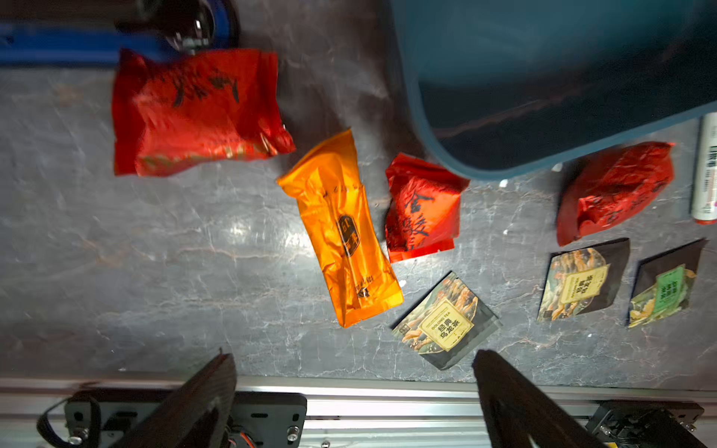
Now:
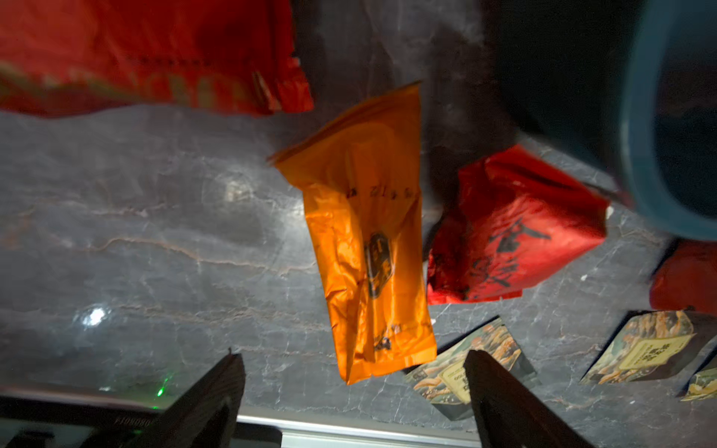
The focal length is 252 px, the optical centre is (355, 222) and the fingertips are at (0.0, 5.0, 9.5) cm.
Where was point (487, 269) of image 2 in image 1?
[410, 225]
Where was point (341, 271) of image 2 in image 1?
[329, 249]
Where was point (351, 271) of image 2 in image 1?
[335, 248]
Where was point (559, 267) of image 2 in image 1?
[454, 218]
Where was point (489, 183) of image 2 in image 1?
[397, 175]
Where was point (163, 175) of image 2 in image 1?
[211, 203]
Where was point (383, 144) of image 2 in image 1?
[336, 162]
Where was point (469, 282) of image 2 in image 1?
[405, 237]
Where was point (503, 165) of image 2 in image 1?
[401, 164]
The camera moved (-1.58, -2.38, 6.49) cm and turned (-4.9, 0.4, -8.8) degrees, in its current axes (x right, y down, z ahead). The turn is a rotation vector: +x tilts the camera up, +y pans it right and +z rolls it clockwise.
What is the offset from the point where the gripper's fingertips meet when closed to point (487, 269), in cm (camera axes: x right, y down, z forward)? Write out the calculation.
In image 1: (410, 225)
Lens distortion: small
Corrected for the turn = (410, 225) rotated by (4.9, -0.4, 8.8) degrees = (409, 212)
Parallax in x = 409 - 487 = -78 px
Pixels from centre = 409 - 355 = 54 px
Depth = (focal length · move right - pixels from centre · move ahead) / parallax = (252 · (-1.58) - 54 · 6.49) / (-78) = (-398.16 - 350.46) / (-78) = -748.62 / (-78) = 9.6 cm
Right of the camera = (x - centre x) · depth / focal length = (487 - 355) · 9.6 / 252 = 5.0 cm
Down from the camera = (y - centre y) · depth / focal length = (269 - 222) · 9.6 / 252 = 1.8 cm
Offset = (right, down, depth) - fingertips = (5.0, 1.8, 9.6) - (0.0, 5.0, 9.5) = (5.0, -3.2, 0.1) cm
Is that point where the fingertips would close? no
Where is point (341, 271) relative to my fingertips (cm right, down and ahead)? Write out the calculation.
In image 1: (329, 249)
Lens distortion: small
Corrected for the turn = (329, 249) rotated by (4.9, -0.4, 8.8) degrees = (325, 223)
Parallax in y = 223 - 271 = -48 px
Pixels from centre = 223 - 222 = 1 px
Depth = (focal length · move down - pixels from centre · move ahead) / parallax = (252 · (-2.38) - 1 · 6.49) / (-48) = (-599.76 - 6.49) / (-48) = -606.25 / (-48) = 12.6 cm
Right of the camera = (x - centre x) · depth / focal length = (341 - 355) · 12.6 / 252 = -0.7 cm
Down from the camera = (y - centre y) · depth / focal length = (271 - 222) · 12.6 / 252 = 2.4 cm
Offset = (right, down, depth) - fingertips = (-0.7, 2.4, 12.6) - (0.0, 5.0, 9.5) = (-0.7, -2.6, 3.1) cm
Is that point where the fingertips would close? no
